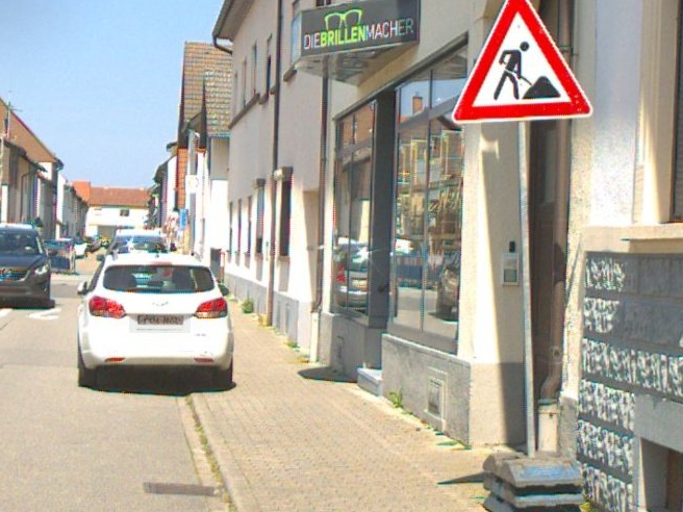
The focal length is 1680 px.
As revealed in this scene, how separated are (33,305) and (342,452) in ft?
83.9

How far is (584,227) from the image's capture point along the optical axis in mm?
10439

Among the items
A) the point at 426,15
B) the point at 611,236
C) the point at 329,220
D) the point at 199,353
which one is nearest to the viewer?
the point at 611,236

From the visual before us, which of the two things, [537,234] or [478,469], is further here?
[537,234]

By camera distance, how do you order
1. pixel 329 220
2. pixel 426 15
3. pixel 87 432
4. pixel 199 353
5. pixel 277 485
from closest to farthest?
1. pixel 277 485
2. pixel 87 432
3. pixel 426 15
4. pixel 199 353
5. pixel 329 220

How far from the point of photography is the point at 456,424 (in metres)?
14.2

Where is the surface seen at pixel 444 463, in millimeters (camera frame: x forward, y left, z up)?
(12433, -751, -1456)

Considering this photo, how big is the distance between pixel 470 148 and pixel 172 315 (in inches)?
225

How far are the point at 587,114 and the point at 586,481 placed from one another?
2024mm

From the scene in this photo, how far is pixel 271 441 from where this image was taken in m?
14.1

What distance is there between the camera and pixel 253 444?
13905mm

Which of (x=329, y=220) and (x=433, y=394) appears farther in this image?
(x=329, y=220)

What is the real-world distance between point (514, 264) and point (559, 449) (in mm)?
3098

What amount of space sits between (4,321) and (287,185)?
6.15 metres

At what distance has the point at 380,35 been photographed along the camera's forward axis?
16988 millimetres

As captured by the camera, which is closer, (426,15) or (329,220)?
(426,15)

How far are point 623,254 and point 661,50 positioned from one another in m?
1.13

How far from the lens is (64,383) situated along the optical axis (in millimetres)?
19537

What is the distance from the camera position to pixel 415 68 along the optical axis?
55.5 ft

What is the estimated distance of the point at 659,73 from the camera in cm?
915

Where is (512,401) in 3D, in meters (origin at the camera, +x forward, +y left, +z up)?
(13.36, -1.36, -1.09)

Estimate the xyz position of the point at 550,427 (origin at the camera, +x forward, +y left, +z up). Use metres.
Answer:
(10.45, -1.29, -1.01)

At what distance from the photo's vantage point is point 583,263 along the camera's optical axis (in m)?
10.5
